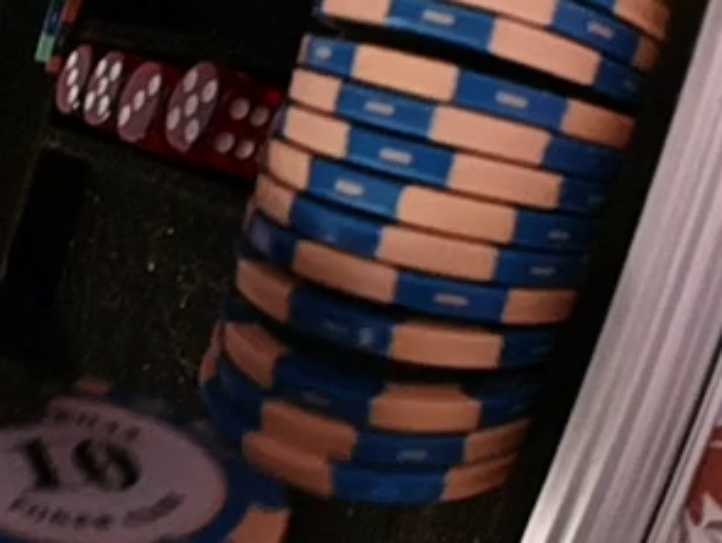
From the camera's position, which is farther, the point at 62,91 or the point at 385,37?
the point at 62,91

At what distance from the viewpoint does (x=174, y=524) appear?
0.065m

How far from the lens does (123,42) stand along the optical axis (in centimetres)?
16.2

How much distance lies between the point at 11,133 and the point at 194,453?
14.2cm

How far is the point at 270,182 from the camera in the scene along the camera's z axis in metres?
0.080

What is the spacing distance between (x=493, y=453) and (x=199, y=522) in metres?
0.029

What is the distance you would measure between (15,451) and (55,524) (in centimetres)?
1.1

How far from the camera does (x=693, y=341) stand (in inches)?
2.92

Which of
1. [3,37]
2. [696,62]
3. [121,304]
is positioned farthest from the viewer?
[3,37]

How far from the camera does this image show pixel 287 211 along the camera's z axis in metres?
0.077

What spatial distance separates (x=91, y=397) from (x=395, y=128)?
4.1 cm

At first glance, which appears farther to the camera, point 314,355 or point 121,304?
point 121,304

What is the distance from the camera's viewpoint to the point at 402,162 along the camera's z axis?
72 mm

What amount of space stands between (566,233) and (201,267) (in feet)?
0.265

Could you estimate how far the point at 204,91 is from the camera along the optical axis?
12.7 centimetres

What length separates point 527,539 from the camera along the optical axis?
73 millimetres

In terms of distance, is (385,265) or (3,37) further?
(3,37)

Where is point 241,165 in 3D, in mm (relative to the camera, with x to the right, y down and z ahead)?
(-18, -16, 126)

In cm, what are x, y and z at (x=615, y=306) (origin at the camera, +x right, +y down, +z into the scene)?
(2.3, 0.3, 7.2)

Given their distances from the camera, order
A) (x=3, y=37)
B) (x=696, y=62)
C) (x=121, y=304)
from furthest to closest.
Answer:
(x=3, y=37) → (x=121, y=304) → (x=696, y=62)

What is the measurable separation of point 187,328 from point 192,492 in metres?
0.073

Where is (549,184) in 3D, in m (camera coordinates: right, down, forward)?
(0.017, -0.008, 0.073)

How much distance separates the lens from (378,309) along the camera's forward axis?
0.074 metres
